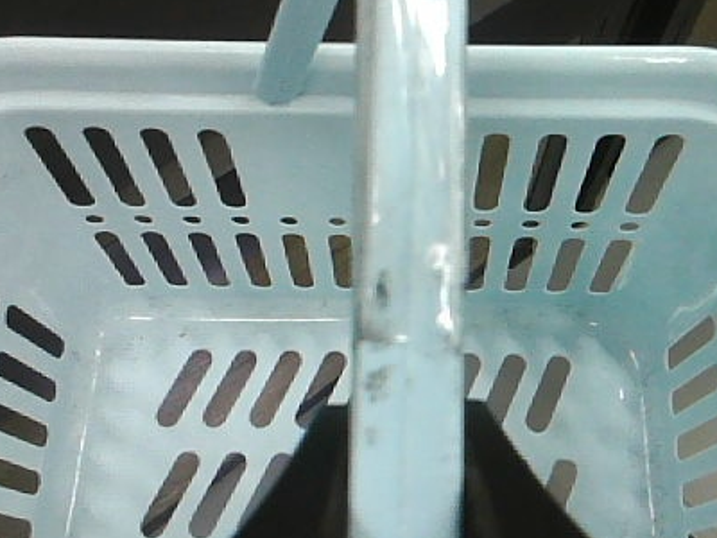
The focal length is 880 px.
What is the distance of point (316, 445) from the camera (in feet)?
0.336

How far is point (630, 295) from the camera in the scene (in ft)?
1.068

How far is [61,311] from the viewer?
1.091 feet

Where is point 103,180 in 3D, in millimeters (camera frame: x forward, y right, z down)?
(279, -79, -28)

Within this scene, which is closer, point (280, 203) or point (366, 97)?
point (366, 97)

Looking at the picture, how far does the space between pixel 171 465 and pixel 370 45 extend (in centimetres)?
26.1

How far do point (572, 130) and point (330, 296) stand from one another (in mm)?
137

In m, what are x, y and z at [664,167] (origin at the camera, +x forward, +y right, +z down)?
(0.269, 0.095, -0.031)

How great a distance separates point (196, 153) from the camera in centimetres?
26.3

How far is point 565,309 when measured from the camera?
35.0 centimetres

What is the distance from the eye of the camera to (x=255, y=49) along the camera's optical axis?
0.235 metres

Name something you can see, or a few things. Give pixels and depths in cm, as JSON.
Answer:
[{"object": "pale blue basket", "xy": [653, 72], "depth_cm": 22.6}]

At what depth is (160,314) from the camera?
35.6 centimetres

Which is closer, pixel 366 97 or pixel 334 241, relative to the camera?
pixel 366 97

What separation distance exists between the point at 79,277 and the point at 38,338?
1.03 inches

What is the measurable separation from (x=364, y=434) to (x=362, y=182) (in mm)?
30

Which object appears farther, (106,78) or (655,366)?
(655,366)

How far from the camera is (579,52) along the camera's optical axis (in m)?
0.228
